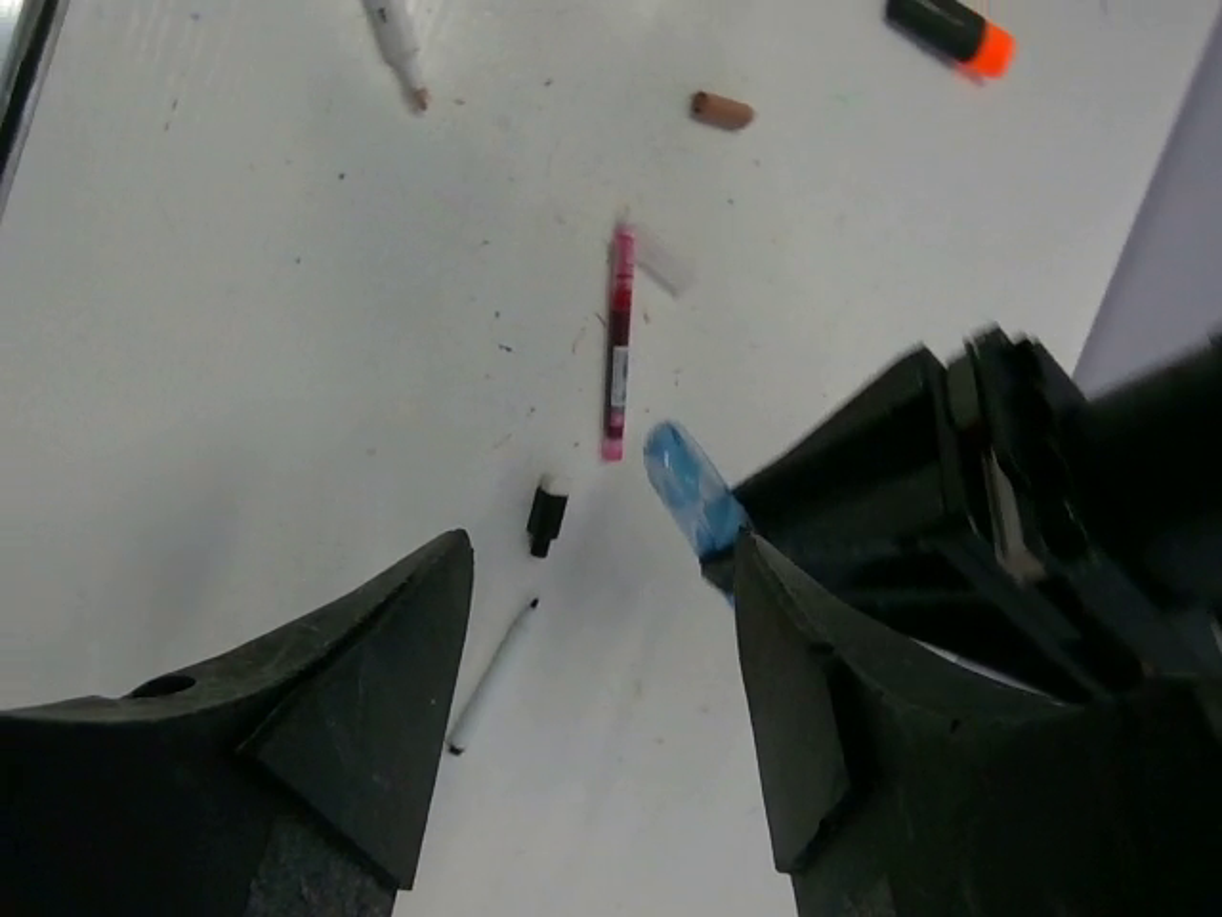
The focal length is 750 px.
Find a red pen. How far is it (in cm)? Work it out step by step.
Pixel: (625, 243)
Edges: (611, 461), (625, 223)
Span in pixels = √((625 - 611)² + (461 - 223)²) = 238 px
Physical span ≈ 11.8 cm
Distance = focal length · physical span / span in pixels = 750 · 11.8 / 238 = 37.2 cm
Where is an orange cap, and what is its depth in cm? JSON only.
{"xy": [995, 52], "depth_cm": 45.2}
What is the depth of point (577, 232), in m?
0.35
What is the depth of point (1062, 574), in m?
0.15
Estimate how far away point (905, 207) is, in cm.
47.0
